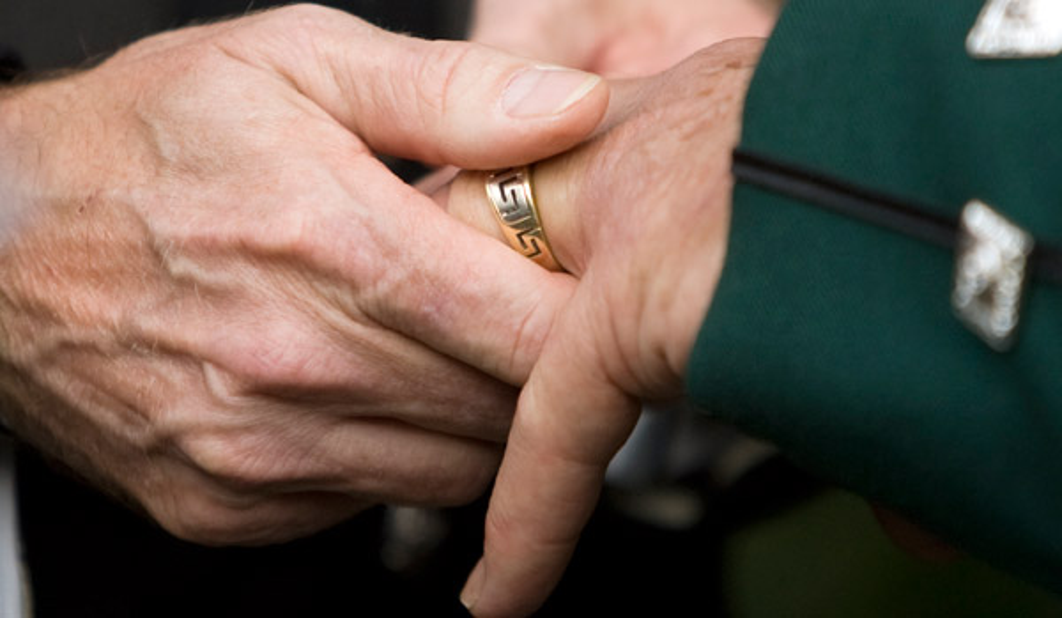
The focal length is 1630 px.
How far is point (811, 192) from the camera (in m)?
0.247
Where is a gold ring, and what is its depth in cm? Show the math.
Location: (519, 215)
Edges: (500, 170), (547, 270)
Span in pixels = sqrt((547 - 500)**2 + (270 - 170)**2) = 110 px
True span ~ 2.1 cm
Depth = focal length * true span / span in pixels = 1630 * 2.1 / 110 = 31.1 cm
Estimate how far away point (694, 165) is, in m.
0.275
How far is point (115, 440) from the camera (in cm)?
35.1
